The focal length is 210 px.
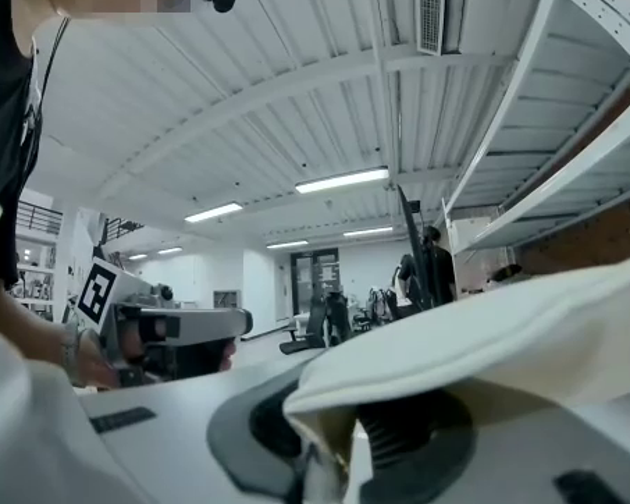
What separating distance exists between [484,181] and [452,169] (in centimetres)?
188.1

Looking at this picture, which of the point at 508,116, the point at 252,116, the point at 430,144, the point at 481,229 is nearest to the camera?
the point at 508,116

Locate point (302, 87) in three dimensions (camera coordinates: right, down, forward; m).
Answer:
(-0.141, -1.275, 1.399)

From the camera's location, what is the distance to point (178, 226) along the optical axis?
171.05 inches

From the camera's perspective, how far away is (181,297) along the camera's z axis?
5082mm

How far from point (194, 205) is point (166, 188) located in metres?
0.683

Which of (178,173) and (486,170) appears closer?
(486,170)

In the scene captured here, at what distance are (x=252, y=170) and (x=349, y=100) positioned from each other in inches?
66.30

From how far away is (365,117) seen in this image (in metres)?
1.959

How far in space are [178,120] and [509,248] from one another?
357.9 cm

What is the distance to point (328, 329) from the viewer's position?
318.8cm

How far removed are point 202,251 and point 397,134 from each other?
5.107 m

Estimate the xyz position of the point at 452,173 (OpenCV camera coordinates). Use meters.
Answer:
(2.083, -1.237, 2.674)

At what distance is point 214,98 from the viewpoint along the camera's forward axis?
1.637m

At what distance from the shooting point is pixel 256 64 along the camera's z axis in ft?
4.469

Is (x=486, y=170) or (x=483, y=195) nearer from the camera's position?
(x=486, y=170)

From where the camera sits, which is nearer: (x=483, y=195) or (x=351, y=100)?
(x=483, y=195)

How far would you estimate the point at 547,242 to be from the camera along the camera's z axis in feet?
3.247

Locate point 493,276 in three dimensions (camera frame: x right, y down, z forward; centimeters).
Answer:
(150.5, 21.6, 139.3)

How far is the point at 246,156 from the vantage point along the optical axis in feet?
8.472

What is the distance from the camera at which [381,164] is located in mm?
2771

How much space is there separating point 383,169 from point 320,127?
2.792 feet

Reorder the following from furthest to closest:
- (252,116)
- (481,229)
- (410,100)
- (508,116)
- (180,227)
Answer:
(180,227)
(252,116)
(410,100)
(481,229)
(508,116)
